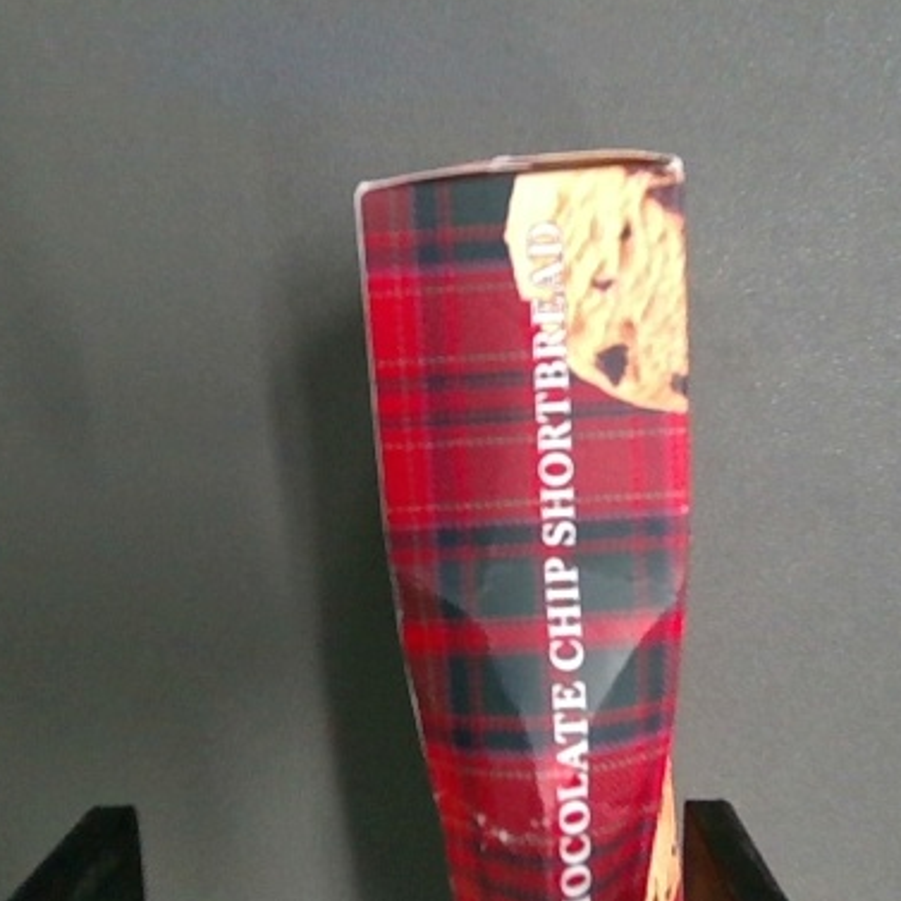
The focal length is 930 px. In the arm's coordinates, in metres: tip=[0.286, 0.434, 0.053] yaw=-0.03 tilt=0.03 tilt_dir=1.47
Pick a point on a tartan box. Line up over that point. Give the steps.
Tartan box: pixel (538, 596)
Going straight down, the gripper lands at: (418, 711)
Error right in the image ≈ 0.021 m
Error up in the image ≈ 0.047 m
Image right, in the arm's axes = (cos(yaw), sin(yaw)) = (cos(-0.03), sin(-0.03)) = (1.000, -0.030)
Image up, in the arm's axes = (-sin(yaw), cos(yaw)) = (0.030, 1.000)
Move = error right × image right + error up × image up = 0.021 × (1.000, -0.030) + 0.047 × (0.030, 1.000) = (0.022, 0.046) m
Target = tip + move = (0.286, 0.434) + (0.022, 0.046) = (0.308, 0.480) m
Distance to move = √(0.022² + 0.046²) = 0.051 m
Lined up already (within 0.02 m)? 0.051 ≥ 0.02, so no
